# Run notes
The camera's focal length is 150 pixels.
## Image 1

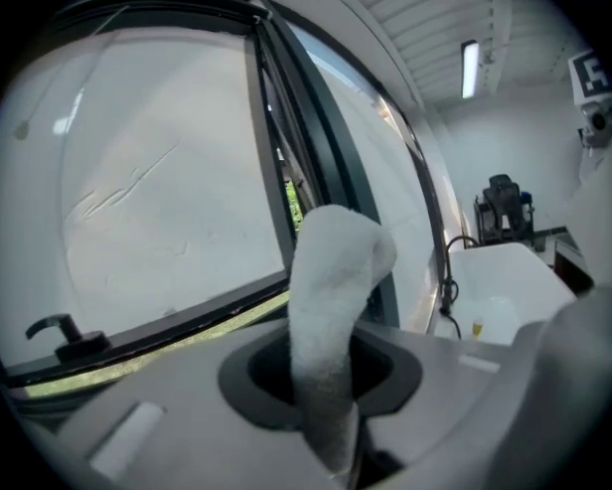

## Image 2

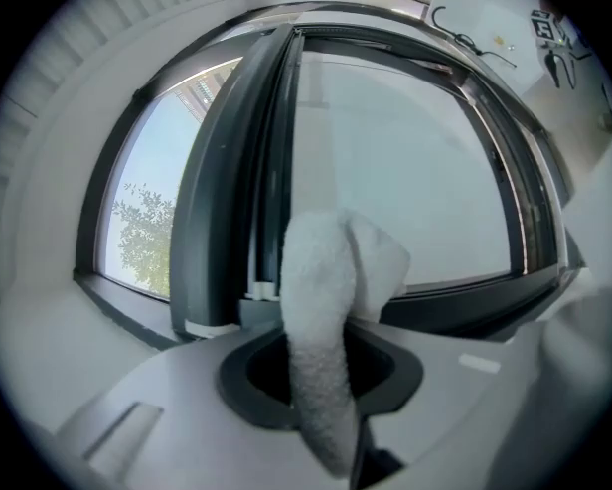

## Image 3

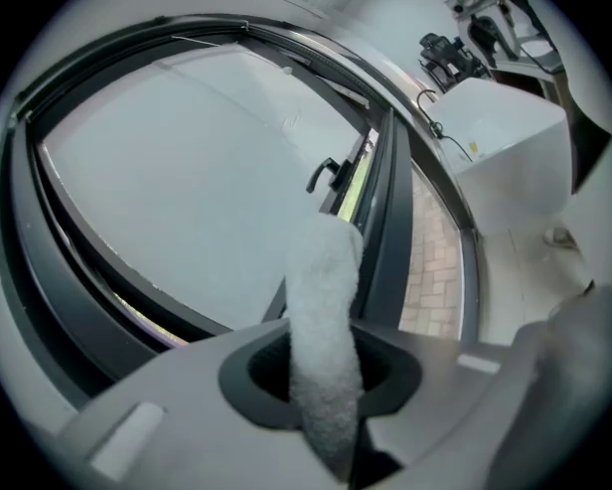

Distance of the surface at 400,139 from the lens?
It's roughly 29.2 cm from the lens.
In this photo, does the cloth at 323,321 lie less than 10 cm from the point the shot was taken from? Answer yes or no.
yes
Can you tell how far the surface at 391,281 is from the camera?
14.8 cm or so.
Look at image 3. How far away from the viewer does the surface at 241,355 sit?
I'd say 5.9 cm.
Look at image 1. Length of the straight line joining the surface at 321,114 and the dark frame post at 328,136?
Best guess: 4.4 cm.
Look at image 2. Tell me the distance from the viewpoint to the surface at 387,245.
Maybe 10.5 cm.
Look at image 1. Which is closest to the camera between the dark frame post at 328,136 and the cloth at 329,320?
Should be the cloth.
